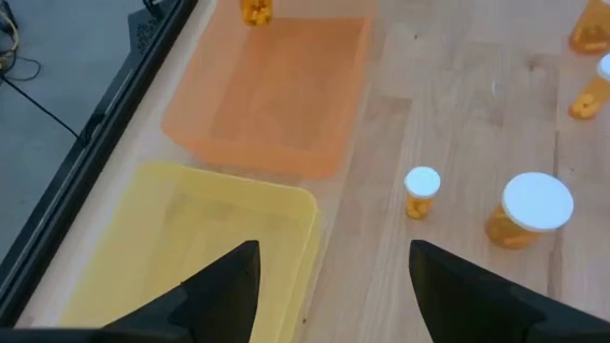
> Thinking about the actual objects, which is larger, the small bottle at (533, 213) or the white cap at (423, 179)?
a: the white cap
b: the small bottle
b
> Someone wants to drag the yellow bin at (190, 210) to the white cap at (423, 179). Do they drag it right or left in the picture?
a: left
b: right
b
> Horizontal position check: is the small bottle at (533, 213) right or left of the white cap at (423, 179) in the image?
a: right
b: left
a
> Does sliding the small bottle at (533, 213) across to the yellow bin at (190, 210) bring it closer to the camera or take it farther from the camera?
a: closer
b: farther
b
